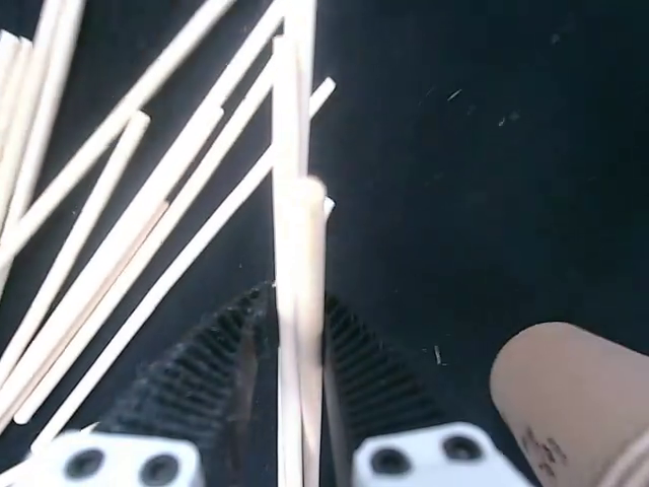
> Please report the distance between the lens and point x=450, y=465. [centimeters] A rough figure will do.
7 cm.
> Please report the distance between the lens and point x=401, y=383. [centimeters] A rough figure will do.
10 cm.
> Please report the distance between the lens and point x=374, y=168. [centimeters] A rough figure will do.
18 cm.
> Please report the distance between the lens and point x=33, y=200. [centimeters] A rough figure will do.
18 cm.
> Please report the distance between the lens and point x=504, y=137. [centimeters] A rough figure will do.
19 cm.
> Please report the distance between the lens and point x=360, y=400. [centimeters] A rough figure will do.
9 cm.
